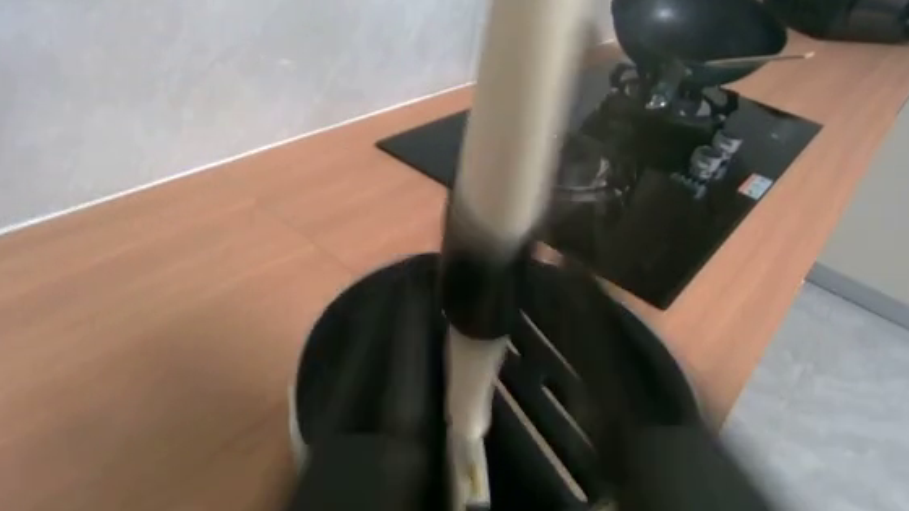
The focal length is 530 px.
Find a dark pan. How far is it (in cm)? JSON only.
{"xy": [697, 30], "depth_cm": 89.3}
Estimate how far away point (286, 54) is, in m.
0.631
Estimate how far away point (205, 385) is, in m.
0.402
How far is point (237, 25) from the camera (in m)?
0.568
